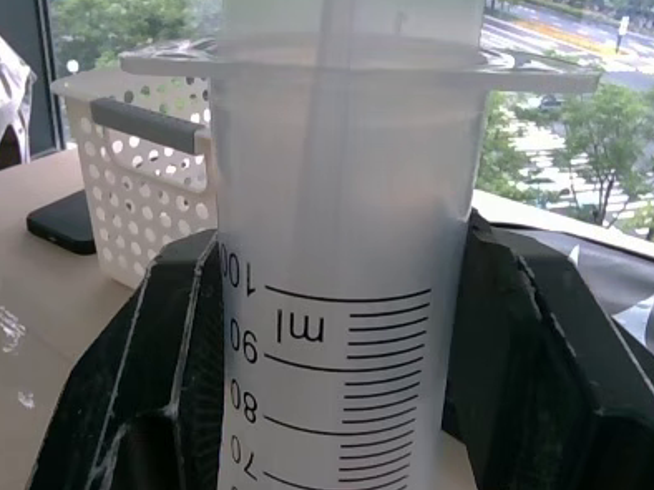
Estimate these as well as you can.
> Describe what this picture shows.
A large translucent syringe marked in ml sits between two black gripper fingers, with a white perforated basket on a table behind it and a window looking out on trees and a road.
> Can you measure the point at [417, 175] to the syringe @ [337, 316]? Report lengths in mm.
20 millimeters
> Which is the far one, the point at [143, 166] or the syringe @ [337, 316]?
the point at [143, 166]
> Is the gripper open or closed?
The gripper's jaws are apart, with the plastic cylinder between them.
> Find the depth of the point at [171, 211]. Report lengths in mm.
332 millimeters
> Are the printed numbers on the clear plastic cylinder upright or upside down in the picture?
Upside down
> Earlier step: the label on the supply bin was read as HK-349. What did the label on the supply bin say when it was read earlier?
The label on the supply bin said HK-349.
